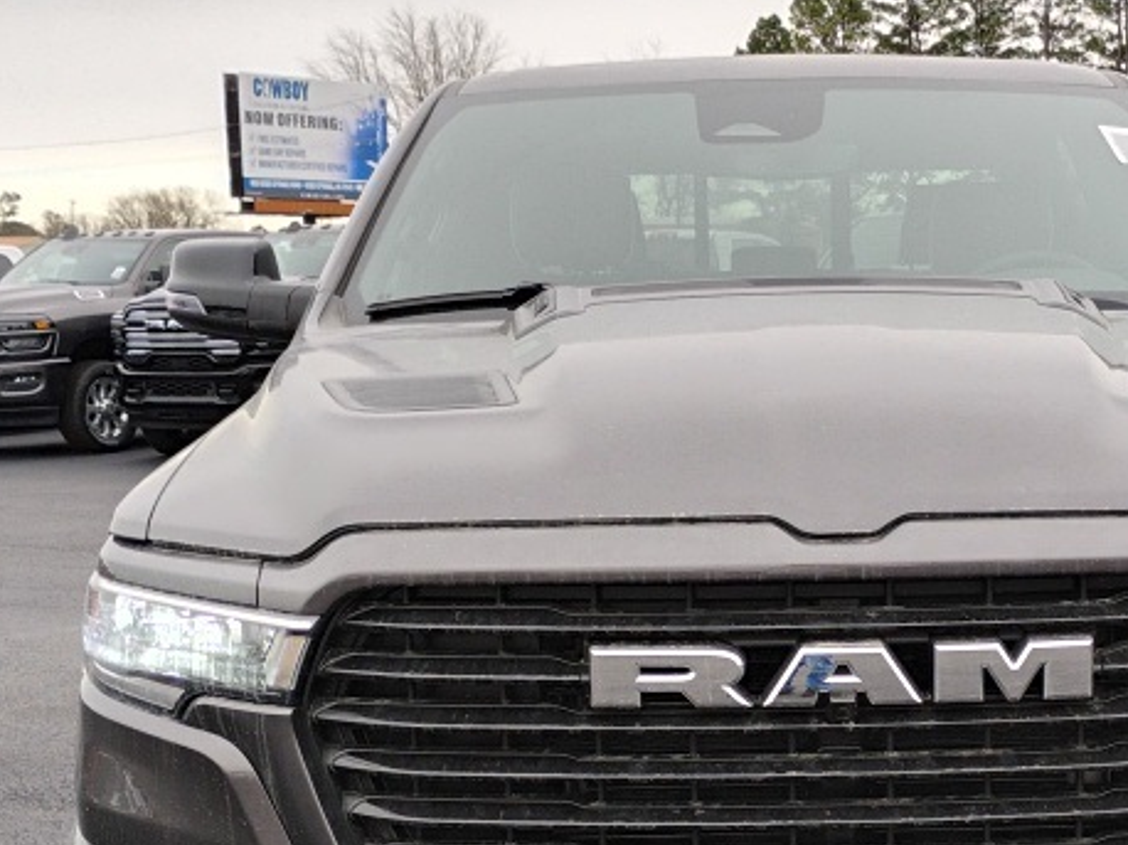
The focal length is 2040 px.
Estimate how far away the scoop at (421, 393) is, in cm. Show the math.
Opposite edges: (331, 397), (513, 392)
Physical size ≈ 30.8 cm
Size in the image = √((513 − 331)² + (397 − 392)²) = 182 px
Depth = focal length × physical size / size in the image = 2040 × 30.8 / 182 = 345.2 cm
